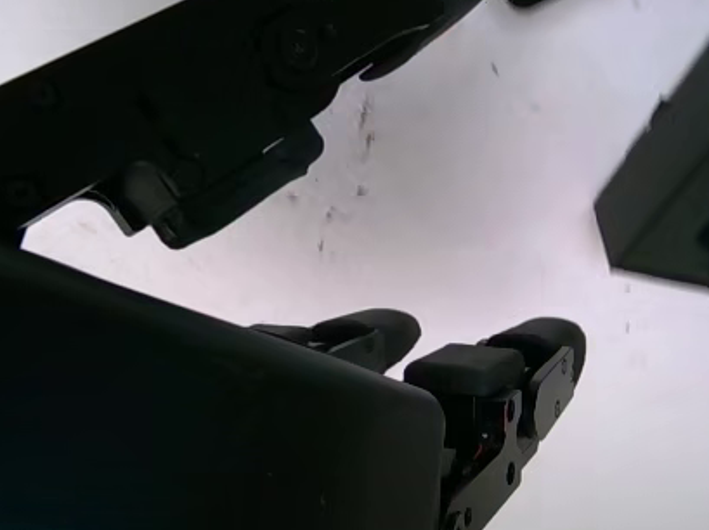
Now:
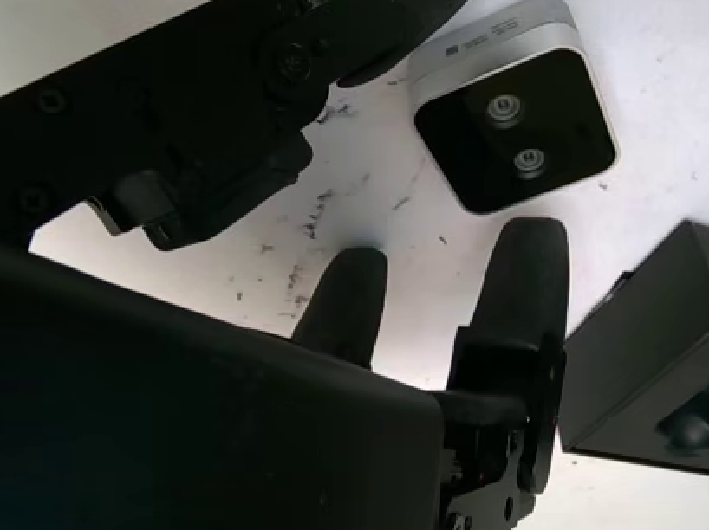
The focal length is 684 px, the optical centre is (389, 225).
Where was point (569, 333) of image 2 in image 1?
[614, 172]
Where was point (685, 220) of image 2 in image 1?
out of view
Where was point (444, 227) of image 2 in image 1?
[495, 58]
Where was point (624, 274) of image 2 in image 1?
[661, 103]
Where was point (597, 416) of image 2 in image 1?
[640, 230]
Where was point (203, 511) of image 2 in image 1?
on the gripper
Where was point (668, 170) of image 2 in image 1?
out of view
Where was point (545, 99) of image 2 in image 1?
out of view
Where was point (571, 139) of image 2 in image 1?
out of view
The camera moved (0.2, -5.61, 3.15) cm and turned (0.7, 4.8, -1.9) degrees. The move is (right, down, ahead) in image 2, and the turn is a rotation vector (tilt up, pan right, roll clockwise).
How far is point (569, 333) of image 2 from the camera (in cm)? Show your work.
Match in image 1: (614, 172)
Lens distortion: small
Without the rotation = (614, 172) rotated by (-0.7, -4.8, 1.9) degrees = (553, 188)
Parallax in y = 188 - 333 = -145 px
Pixels from centre = 188 - 225 = -37 px
Depth = (focal length * move down - pixels from centre * move ahead) / parallax = (684 * (-5.61) - (-37) * 3.15) / (-145) = (-3837.24 - (-116.55)) / (-145) = -3720.69 / (-145) = 25.7 cm
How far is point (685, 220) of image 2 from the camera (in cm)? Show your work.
Match in image 1: out of view, so can't triangulate
Depth ≈ 21.0 cm
